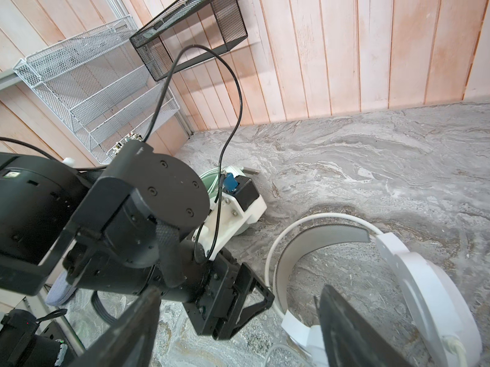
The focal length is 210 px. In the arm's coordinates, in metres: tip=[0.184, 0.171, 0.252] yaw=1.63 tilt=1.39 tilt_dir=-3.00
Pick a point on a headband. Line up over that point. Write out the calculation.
Headband: pixel (321, 235)
Going straight down, the gripper lands: below the image
Gap right in the image ≈ 0.057 m
Gap up in the image ≈ 0.180 m
Image right, in the arm's axes = (cos(yaw), sin(yaw)) = (cos(1.63), sin(1.63)) = (-0.059, 0.998)
Image up, in the arm's axes = (-sin(yaw), cos(yaw)) = (-0.998, -0.059)
Move = gap right × image right + gap up × image up = 0.057 × (-0.059, 0.998) + 0.180 × (-0.998, -0.059) = (-0.183, 0.046) m
Goal = tip + move = (0.184, 0.171) + (-0.183, 0.046) = (0.001, 0.217) m
Length of the move = √((-0.183)² + 0.046²) = 0.189 m
Lined up already (within 0.02 m)? 0.189 ≥ 0.02, so no
